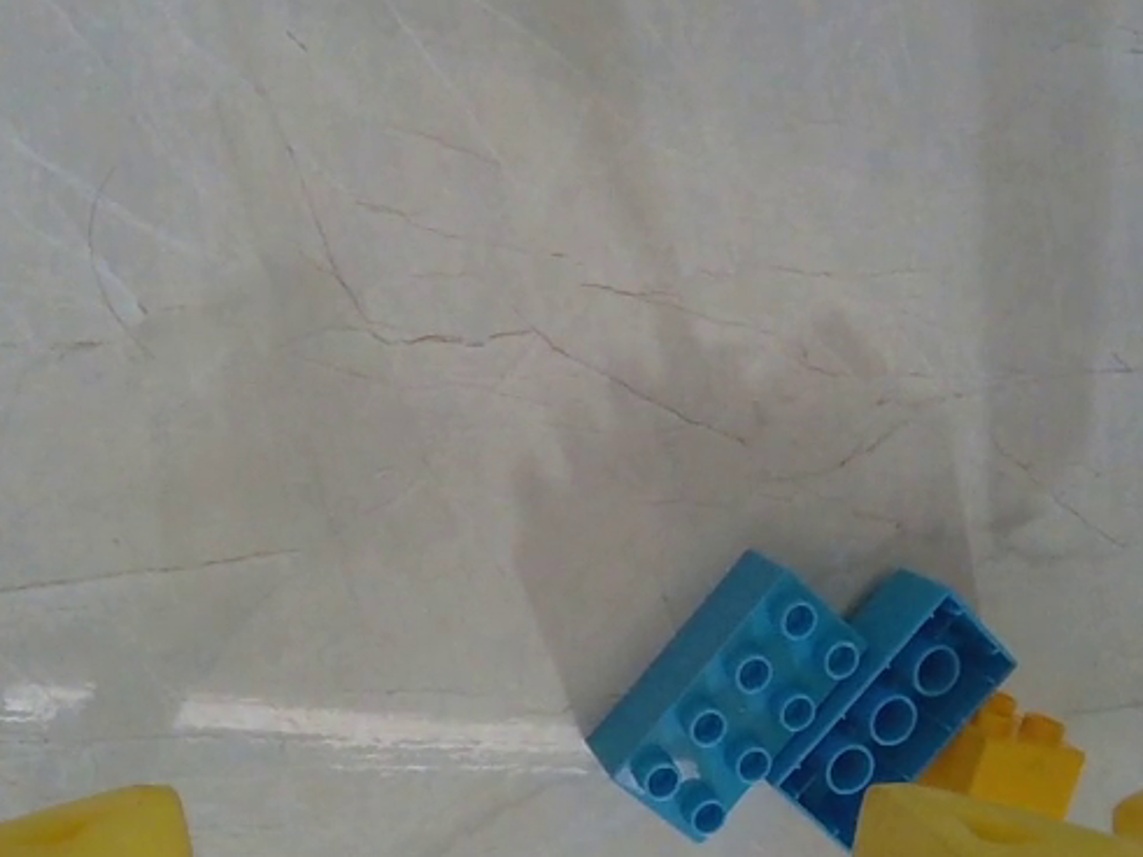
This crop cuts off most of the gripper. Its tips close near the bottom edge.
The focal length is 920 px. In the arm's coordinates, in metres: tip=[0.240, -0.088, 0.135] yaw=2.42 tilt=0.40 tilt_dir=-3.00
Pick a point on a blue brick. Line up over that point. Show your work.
Blue brick: pixel (748, 671)
Spot straight below the gripper: (379, 567)
Error right in the image ≈ 0.081 m
Error up in the image ≈ -0.026 m
Image right, in the arm's axes = (cos(yaw), sin(yaw)) = (cos(2.42), sin(2.42)) = (-0.751, 0.661)
Image up, in the arm's axes = (-sin(yaw), cos(yaw)) = (-0.661, -0.751)
Move = error right * image right + error up * image up = 0.081 * (-0.751, 0.661) + (-0.026) * (-0.661, -0.751) = (-0.044, 0.073) m
New position = tip + move = (0.240, -0.088) + (-0.044, 0.073) = (0.196, -0.015) m
Distance to move = sqrt((-0.044)^2 + 0.073^2) = 0.085 m
Already lined up (within 0.02 m)? 0.085 >= 0.02, so no
